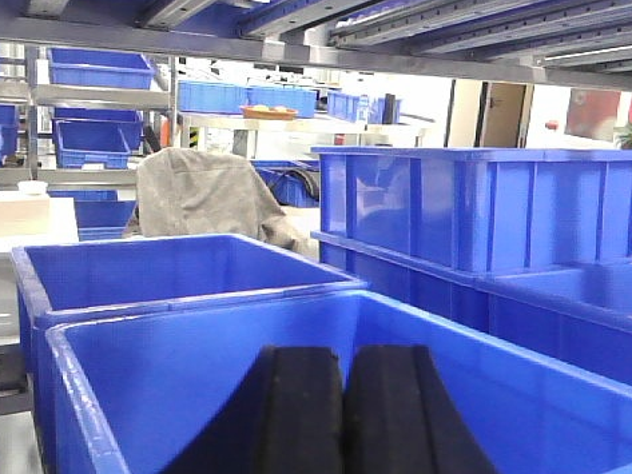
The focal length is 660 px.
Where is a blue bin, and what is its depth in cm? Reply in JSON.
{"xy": [472, 210], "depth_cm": 81.4}
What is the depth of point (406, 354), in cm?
11.2
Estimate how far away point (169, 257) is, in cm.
101.5
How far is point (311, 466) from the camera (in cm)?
8.4
